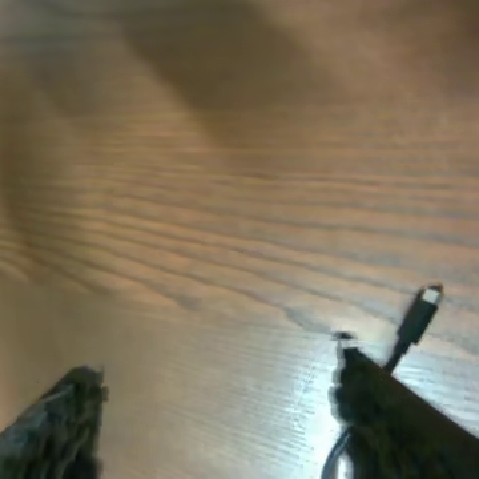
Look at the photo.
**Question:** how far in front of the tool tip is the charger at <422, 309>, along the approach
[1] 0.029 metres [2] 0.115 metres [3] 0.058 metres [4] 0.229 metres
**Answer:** [2]

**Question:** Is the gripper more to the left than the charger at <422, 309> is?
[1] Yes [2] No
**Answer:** [1]

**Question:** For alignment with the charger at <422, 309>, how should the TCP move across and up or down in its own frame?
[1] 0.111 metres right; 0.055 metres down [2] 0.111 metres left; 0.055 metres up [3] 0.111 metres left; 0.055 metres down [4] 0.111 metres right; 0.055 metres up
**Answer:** [1]

